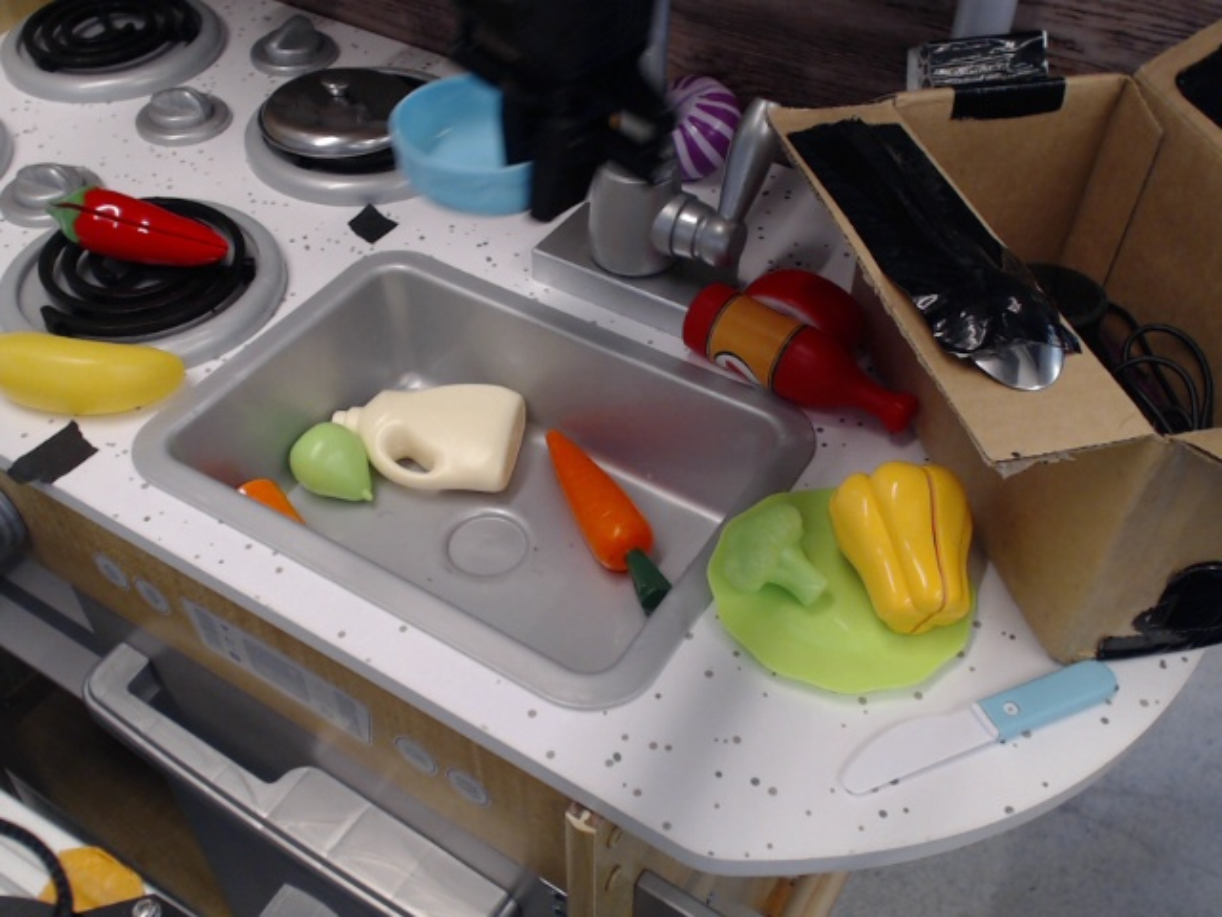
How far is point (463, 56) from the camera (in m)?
0.444
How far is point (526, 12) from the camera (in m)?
0.399
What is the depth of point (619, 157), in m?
0.417
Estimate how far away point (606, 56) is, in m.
0.412
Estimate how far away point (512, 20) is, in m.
0.424
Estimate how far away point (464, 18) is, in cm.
43.4
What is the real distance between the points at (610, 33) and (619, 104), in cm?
2.7
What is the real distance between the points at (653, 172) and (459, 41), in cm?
9.7
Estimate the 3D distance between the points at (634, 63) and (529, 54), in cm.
3.8
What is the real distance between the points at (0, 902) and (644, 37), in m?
0.337
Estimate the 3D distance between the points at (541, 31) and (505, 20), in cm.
3.0
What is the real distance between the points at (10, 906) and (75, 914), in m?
0.015
